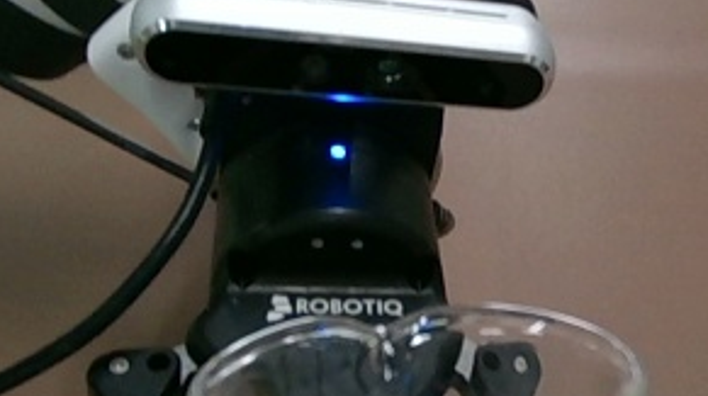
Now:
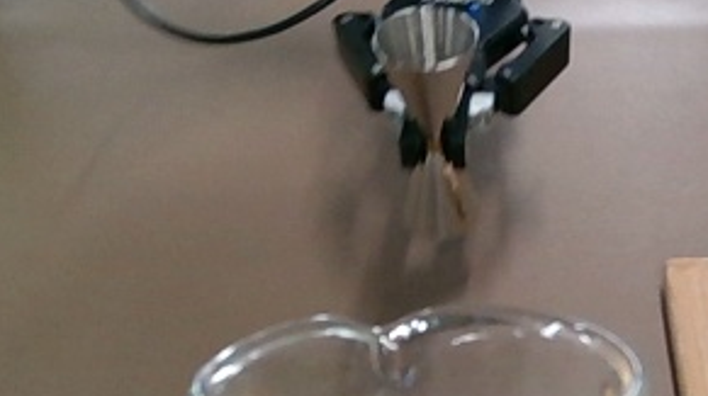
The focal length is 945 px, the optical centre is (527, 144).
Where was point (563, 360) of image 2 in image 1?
moved
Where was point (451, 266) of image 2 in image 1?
out of view
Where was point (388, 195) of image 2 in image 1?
hidden
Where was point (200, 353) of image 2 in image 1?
out of view
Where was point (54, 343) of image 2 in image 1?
out of view
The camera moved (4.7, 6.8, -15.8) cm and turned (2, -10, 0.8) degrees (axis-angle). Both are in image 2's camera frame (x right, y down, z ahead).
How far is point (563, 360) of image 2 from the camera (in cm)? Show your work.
Same point in image 1: it moved, so can't triangulate
Depth by eye ≈ 15.3 cm
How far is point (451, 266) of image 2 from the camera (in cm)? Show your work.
Same point in image 1: out of view, so can't triangulate
Depth by eye ≈ 53.7 cm
